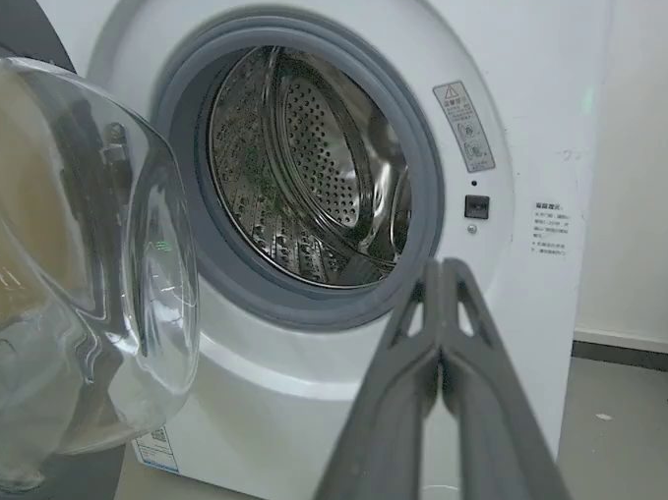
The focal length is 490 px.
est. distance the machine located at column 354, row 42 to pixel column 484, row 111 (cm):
13
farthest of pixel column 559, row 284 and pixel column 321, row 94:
pixel column 321, row 94
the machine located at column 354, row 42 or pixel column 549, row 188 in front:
pixel column 549, row 188
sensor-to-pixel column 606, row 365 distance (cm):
92
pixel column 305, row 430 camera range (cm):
62
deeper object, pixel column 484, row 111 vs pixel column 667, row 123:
pixel column 667, row 123
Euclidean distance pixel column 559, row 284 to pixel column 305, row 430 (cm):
37
